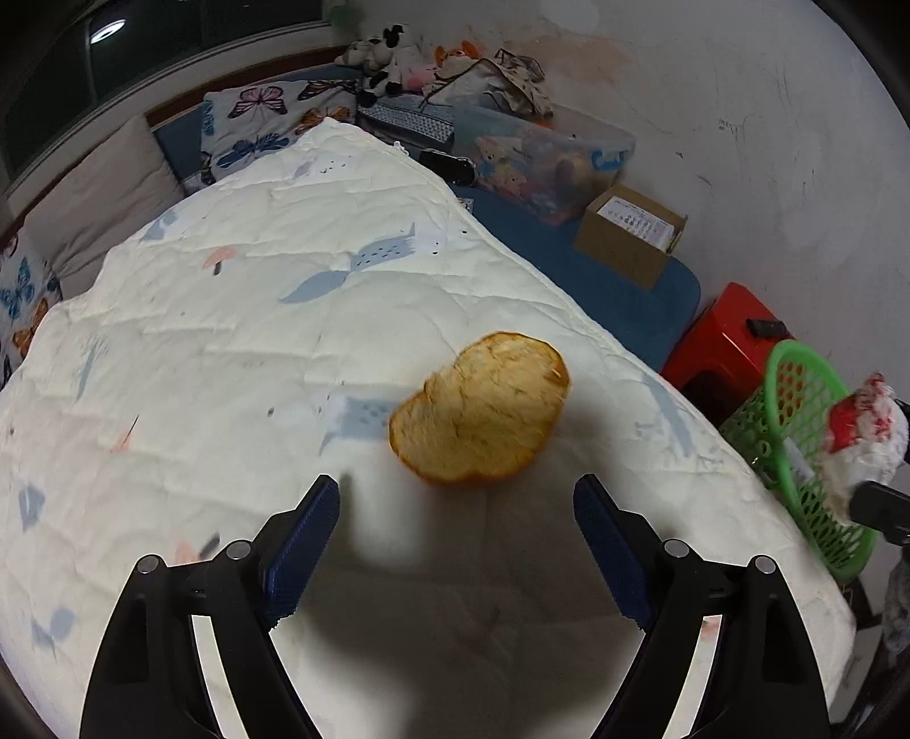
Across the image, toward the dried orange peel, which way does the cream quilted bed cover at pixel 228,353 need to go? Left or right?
right

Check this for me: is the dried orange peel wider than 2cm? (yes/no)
yes

